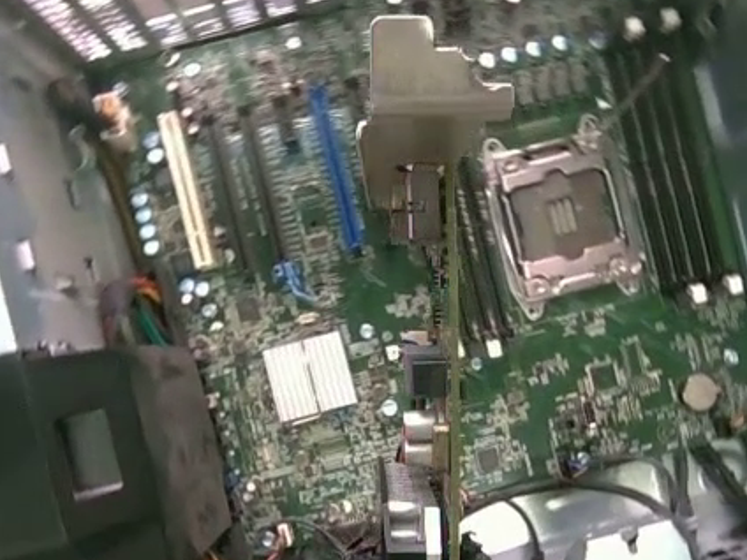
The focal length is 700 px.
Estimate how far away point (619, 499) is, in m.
0.396
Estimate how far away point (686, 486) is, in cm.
40.3
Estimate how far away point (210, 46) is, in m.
0.385
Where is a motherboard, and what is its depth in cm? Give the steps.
Pixel: (608, 337)
Endpoints: (169, 275), (711, 156)
Size in pixels = √((711 - 169)² + (275 - 156)²) = 555 px
True size ≈ 30.9 cm
Distance = focal length × true size / size in pixels = 700 × 30.9 / 555 = 39.0 cm
